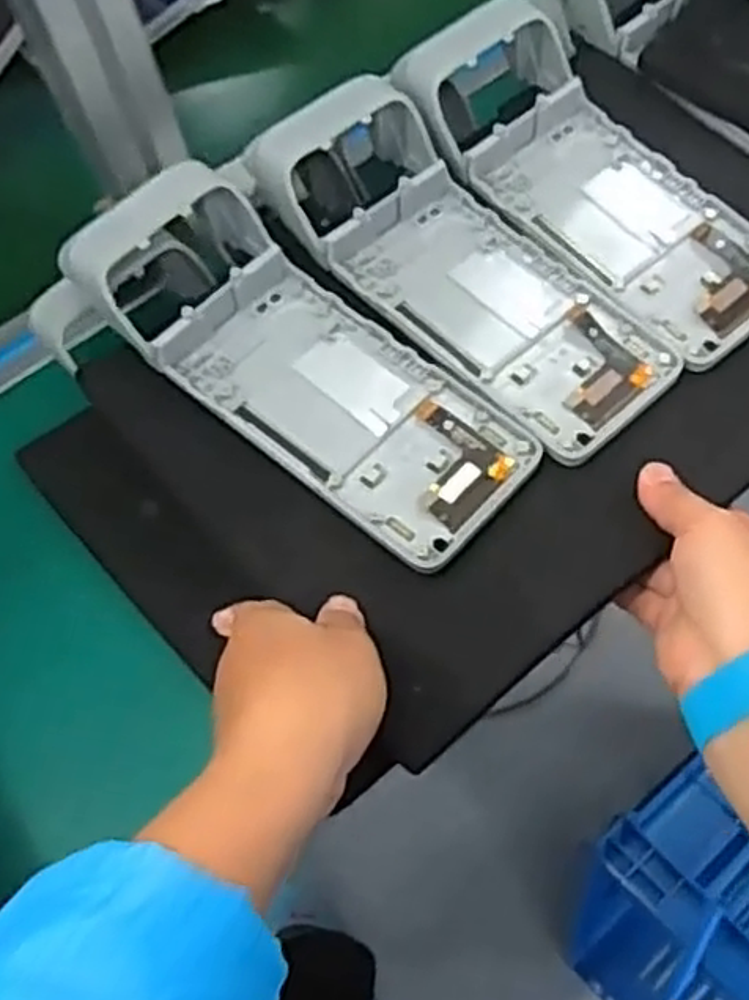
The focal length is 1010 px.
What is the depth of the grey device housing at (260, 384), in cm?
44.1
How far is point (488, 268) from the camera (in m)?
0.441
